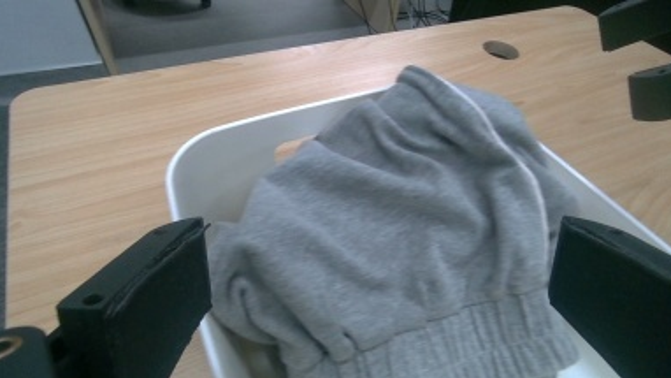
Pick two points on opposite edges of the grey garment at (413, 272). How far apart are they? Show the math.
True size: about 16.7 cm
Opposite edges: (286, 367), (547, 172)
Apparent size = sqrt((547 - 286)^2 + (367 - 172)^2) = 326 px
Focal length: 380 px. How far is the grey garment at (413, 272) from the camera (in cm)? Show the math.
Depth = focal length * true size / apparent size = 380 * 16.7 / 326 = 19.5 cm
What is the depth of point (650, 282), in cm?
6.7
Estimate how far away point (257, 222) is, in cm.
15.8
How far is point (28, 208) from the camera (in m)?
0.27
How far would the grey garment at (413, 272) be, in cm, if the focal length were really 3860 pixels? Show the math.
Depth = focal length * true size / apparent size = 3860 * 16.7 / 326 = 197.7 cm
